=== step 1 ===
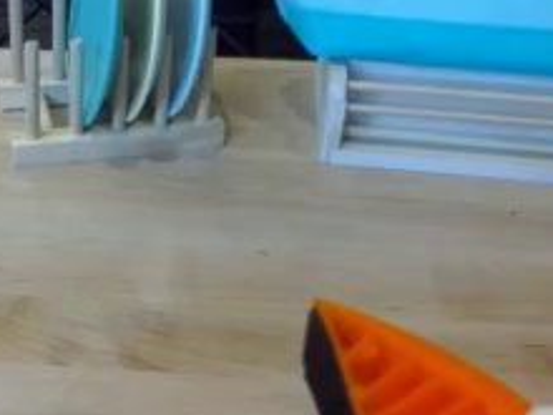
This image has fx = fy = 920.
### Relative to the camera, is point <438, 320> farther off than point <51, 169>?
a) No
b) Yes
a

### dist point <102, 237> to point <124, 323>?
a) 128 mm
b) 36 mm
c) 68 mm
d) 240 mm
c

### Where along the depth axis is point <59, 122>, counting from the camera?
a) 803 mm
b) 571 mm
b

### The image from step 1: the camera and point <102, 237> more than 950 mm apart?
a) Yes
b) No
b

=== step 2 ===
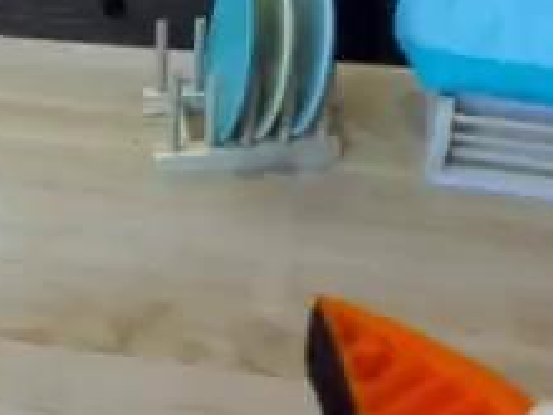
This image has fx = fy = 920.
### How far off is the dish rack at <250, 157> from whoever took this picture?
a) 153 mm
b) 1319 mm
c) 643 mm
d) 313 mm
c

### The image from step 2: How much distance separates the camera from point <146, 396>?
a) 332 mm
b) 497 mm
b

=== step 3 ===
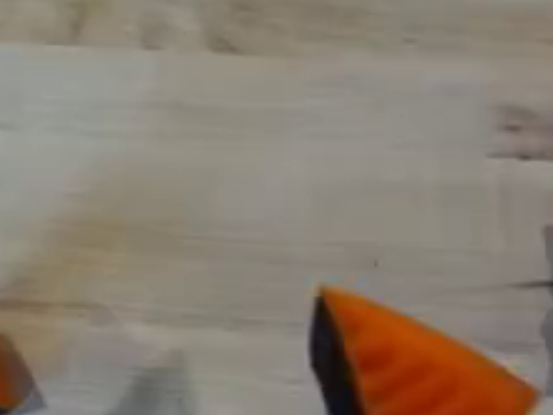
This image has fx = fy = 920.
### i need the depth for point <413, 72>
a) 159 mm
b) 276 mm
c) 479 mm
c

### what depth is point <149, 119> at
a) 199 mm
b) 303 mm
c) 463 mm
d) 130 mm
c

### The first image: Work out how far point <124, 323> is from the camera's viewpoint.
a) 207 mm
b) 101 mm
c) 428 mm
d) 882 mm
c

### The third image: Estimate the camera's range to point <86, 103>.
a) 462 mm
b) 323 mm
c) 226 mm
a

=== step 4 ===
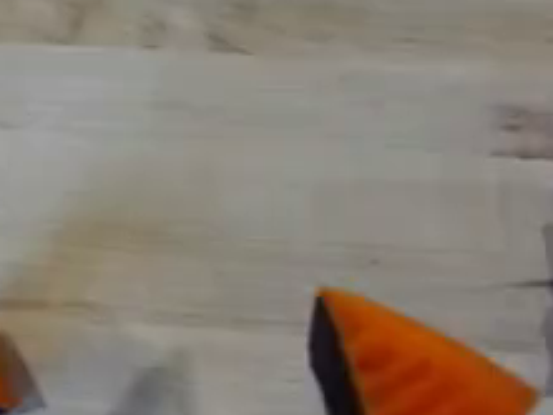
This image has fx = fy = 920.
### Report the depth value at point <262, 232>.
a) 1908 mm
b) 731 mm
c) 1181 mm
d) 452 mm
d

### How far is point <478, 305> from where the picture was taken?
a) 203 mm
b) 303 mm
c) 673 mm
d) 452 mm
d

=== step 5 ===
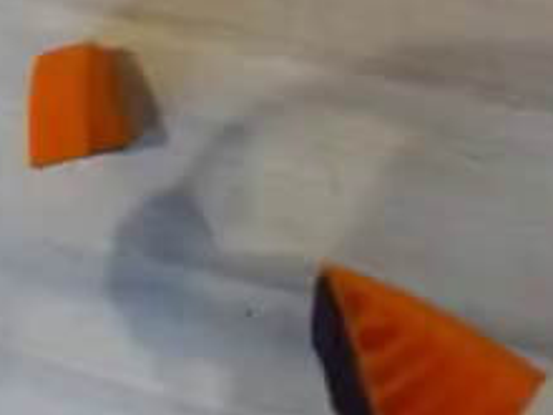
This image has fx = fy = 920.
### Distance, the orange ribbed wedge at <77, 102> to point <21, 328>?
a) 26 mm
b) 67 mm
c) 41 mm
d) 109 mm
d

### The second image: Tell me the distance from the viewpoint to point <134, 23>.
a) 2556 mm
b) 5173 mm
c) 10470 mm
a

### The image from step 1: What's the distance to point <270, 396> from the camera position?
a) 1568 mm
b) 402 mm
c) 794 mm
b

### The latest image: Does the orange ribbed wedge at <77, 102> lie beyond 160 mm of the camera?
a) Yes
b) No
a

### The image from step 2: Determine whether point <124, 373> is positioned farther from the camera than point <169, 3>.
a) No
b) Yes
a

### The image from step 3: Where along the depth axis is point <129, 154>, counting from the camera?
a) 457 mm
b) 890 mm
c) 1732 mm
a

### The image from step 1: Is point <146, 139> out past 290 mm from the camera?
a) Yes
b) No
a

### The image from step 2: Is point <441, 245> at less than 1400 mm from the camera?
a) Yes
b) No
a

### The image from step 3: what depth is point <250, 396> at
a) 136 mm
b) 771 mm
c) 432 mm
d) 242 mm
c

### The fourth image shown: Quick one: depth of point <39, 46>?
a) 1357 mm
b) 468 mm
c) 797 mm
b

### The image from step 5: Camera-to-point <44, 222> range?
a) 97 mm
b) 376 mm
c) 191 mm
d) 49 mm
b

